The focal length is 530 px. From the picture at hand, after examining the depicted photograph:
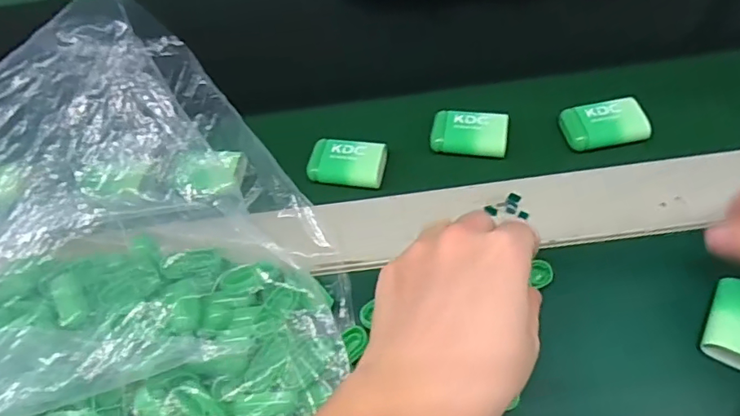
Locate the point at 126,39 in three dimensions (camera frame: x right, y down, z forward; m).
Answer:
(-0.133, -0.092, 0.289)

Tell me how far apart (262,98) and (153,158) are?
0.255m

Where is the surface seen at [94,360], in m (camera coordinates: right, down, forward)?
(-0.125, 0.069, 0.239)

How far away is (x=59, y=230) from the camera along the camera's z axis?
0.274m

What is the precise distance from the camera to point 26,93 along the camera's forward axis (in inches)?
10.91

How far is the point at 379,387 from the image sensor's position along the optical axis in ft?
0.655

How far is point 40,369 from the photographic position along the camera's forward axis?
237 mm

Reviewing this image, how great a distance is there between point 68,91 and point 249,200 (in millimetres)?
114

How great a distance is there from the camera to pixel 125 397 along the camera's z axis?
0.262 meters

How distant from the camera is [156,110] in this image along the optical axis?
287 mm

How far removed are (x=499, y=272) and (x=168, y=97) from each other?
20.0cm

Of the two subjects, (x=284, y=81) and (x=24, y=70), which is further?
(x=284, y=81)

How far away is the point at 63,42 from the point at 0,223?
3.90 inches

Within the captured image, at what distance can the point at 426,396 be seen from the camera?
19.5 centimetres

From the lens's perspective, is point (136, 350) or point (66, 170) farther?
point (66, 170)

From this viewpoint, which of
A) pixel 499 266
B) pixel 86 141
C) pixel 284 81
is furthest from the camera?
pixel 284 81

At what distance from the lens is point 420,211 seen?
0.335m

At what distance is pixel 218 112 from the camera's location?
0.323 meters

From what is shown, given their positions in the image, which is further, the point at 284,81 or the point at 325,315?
the point at 284,81

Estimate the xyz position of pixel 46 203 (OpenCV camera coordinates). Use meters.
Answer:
(-0.169, -0.002, 0.276)

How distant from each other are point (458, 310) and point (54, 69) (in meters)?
0.243

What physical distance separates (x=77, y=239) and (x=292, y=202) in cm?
11.9

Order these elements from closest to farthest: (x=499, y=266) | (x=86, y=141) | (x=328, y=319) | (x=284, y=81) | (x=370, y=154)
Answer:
(x=499, y=266)
(x=328, y=319)
(x=86, y=141)
(x=370, y=154)
(x=284, y=81)
